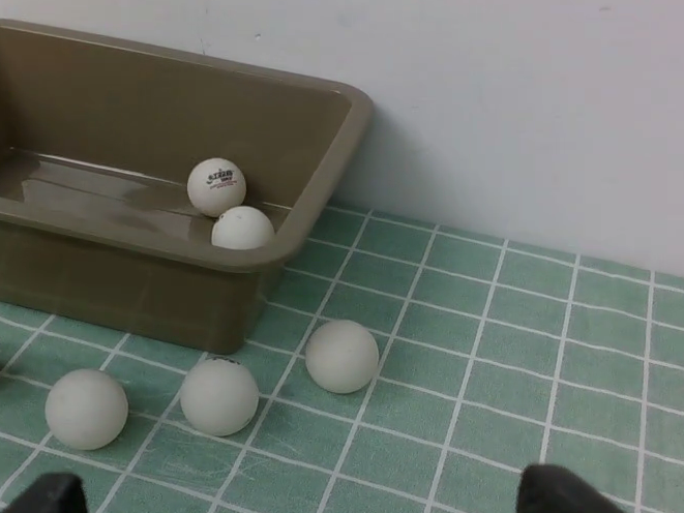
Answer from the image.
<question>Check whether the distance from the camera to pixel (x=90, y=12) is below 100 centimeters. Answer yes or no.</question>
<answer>Yes</answer>
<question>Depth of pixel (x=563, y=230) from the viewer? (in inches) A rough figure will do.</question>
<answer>26 inches</answer>
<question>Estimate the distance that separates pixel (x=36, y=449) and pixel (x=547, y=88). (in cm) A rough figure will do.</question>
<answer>38 centimeters</answer>
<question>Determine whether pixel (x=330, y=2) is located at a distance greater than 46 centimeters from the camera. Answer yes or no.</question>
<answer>Yes</answer>
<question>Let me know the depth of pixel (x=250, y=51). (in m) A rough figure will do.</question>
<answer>0.65 meters</answer>
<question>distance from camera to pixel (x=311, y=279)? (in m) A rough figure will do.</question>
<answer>0.61 meters</answer>
